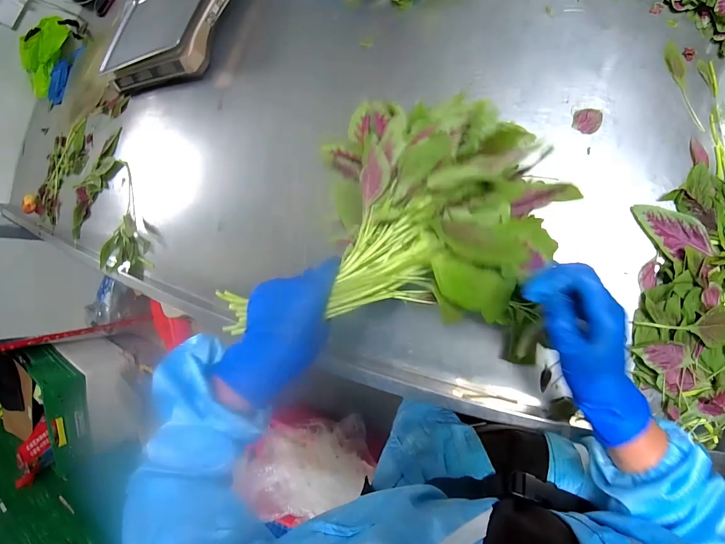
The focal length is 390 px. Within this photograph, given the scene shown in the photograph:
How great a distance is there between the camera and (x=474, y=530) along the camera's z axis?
217mm

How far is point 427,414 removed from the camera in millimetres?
535

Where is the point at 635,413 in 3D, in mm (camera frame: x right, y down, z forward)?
(226, 120, 247)

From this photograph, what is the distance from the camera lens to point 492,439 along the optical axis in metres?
0.398

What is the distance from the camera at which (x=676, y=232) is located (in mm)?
398

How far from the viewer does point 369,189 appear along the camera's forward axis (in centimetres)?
42.3

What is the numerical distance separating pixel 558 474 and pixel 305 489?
0.884 meters

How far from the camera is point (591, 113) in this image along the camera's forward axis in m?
0.457

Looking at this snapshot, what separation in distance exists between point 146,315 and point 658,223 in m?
1.657

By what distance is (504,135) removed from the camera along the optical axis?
392 millimetres

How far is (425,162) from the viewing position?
0.389 metres

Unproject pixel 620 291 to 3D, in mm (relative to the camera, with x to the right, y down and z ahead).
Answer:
(352, 25, 443)

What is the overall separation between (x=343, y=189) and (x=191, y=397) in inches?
13.85

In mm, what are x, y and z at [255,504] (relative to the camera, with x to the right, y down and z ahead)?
(-382, 731, 1050)

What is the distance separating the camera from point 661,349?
0.387m
